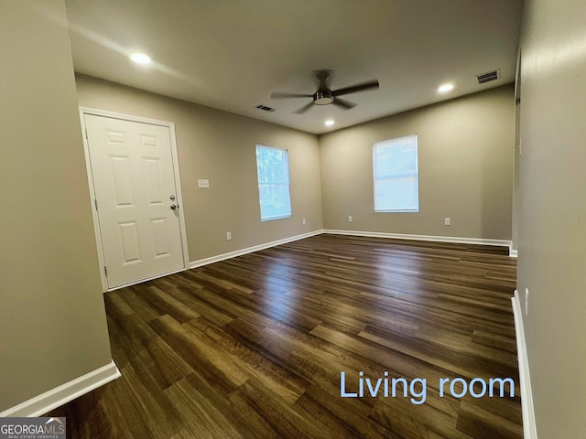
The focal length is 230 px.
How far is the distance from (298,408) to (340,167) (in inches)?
192

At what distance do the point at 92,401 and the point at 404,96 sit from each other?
4628 millimetres

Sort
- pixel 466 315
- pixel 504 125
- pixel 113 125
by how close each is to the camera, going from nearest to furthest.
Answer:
pixel 466 315
pixel 113 125
pixel 504 125

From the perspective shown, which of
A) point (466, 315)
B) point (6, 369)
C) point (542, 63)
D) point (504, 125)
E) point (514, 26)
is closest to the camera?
point (542, 63)

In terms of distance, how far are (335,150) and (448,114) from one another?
2.21 metres

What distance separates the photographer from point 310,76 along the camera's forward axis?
9.23 ft

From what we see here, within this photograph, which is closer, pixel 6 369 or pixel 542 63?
pixel 542 63

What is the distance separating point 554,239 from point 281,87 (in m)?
3.12

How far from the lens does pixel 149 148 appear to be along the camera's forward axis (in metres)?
3.05

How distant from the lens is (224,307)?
216cm

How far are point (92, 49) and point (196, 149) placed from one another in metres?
1.50

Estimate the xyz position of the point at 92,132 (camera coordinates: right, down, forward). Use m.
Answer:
(-2.25, -0.98, 2.62)

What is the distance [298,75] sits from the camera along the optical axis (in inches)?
110

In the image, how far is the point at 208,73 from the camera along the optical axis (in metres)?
2.67

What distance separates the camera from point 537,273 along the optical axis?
3.23ft

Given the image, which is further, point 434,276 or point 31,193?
point 434,276

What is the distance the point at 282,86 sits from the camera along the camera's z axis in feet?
10.0

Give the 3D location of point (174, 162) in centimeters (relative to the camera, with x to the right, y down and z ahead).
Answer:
(-166, -80, 327)

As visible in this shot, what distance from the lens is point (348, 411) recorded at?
3.51ft

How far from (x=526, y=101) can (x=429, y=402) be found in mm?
1728

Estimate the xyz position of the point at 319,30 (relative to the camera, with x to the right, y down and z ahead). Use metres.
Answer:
(0.23, -1.68, 2.08)

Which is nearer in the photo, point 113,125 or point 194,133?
point 113,125

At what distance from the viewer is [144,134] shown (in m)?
3.00
